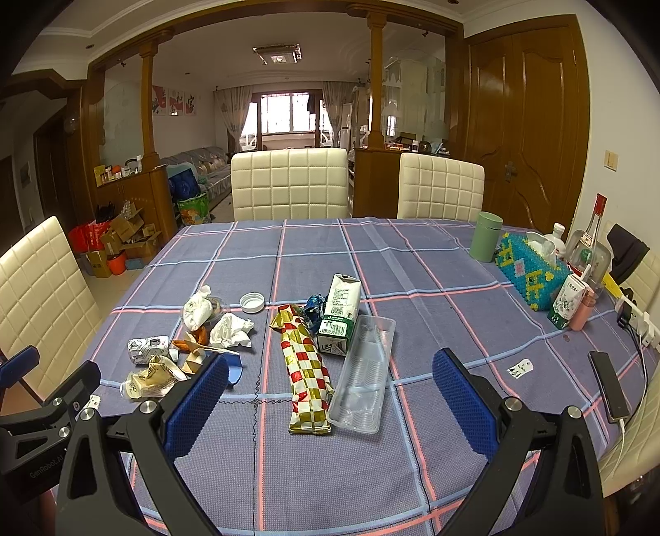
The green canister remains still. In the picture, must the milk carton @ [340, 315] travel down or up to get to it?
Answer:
Up
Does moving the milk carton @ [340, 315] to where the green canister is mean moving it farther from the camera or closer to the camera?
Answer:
Farther
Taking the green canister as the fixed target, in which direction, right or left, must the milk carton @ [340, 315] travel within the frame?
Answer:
Right
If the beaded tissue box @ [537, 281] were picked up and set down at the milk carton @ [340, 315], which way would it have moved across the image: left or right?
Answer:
Left
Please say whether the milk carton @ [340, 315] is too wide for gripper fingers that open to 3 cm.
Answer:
Yes
